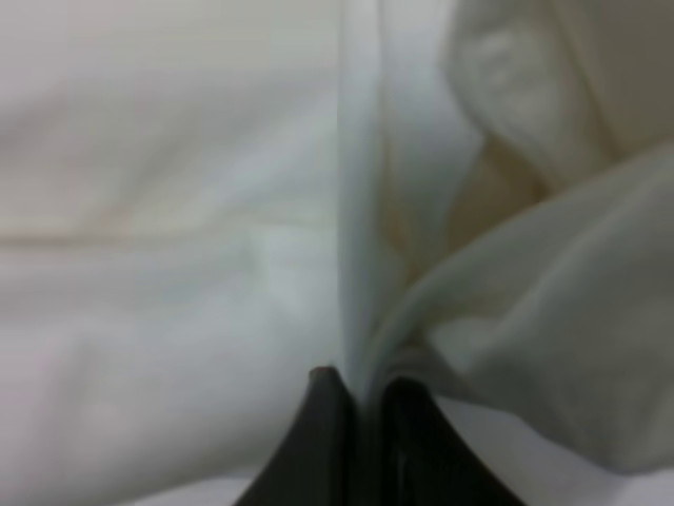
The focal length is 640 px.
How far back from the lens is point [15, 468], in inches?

7.0 inches

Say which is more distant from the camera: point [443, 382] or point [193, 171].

point [443, 382]

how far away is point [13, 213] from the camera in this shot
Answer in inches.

6.2 inches

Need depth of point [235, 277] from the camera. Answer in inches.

7.0 inches

